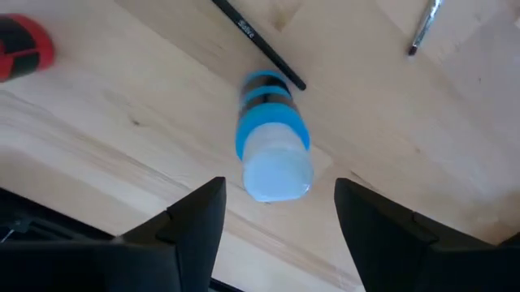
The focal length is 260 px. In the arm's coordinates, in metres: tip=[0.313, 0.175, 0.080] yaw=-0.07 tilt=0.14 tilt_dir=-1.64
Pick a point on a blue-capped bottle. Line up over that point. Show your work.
Blue-capped bottle: at (273, 138)
Where the gripper would land: (284, 189)
Gap right in the picture ≈ -0.006 m
Gap up in the picture ≈ 0.024 m
Picture right, in the arm's axes = (cos(yaw), sin(yaw)) = (cos(-0.07), sin(-0.07)) = (0.998, -0.070)
Picture up, in the arm's axes = (-sin(yaw), cos(yaw)) = (0.070, 0.998)
Move = gap right × picture right + gap up × picture up = -0.006 × (0.998, -0.070) + 0.024 × (0.070, 0.998) = (-0.004, 0.024) m
Goal = tip + move = (0.313, 0.175) + (-0.004, 0.024) = (0.309, 0.199) m
Distance to move = √((-0.004)² + 0.024²) = 0.024 m
Lined up before the move (within 0.02 m)? 0.024 ≥ 0.02, so no
